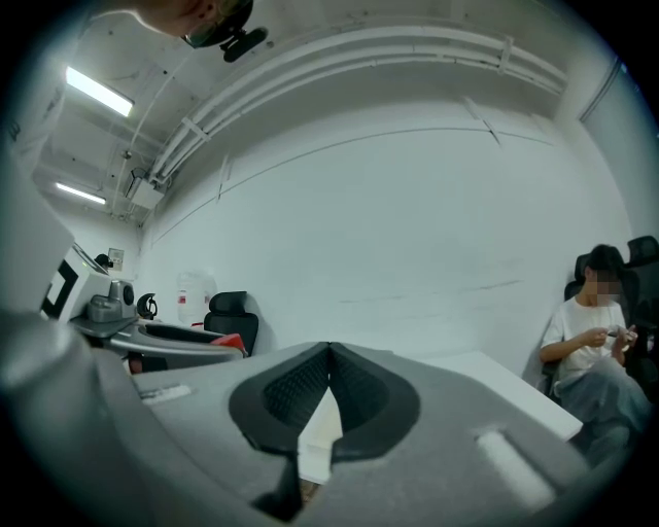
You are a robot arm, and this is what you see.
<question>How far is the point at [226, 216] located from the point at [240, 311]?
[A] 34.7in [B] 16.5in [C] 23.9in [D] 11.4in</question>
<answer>A</answer>
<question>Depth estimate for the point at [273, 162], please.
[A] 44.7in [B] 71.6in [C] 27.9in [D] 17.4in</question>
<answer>A</answer>
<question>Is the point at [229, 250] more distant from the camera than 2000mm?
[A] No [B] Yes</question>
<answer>A</answer>
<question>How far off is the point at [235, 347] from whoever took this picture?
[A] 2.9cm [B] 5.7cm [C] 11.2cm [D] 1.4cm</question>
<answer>C</answer>
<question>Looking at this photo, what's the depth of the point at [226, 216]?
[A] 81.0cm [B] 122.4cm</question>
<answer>B</answer>
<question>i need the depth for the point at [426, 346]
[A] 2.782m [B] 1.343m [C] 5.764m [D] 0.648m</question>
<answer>D</answer>
